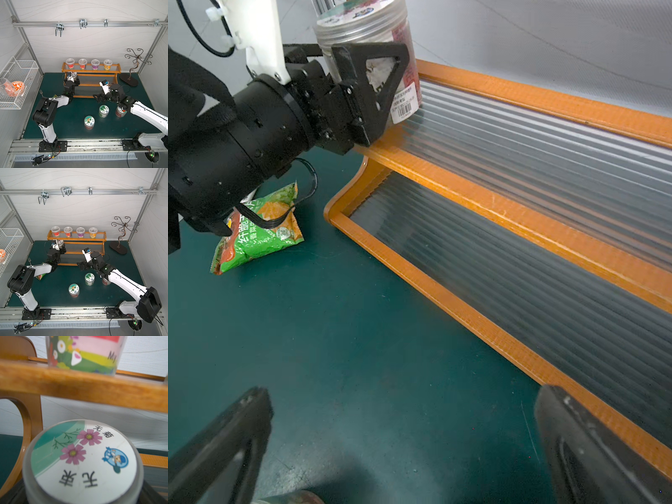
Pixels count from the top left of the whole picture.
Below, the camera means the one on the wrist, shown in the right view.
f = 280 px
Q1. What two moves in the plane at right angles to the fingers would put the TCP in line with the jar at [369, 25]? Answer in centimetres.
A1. Left 2.7 cm, then up 13.3 cm.

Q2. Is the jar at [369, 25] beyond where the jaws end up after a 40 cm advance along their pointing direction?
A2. No.

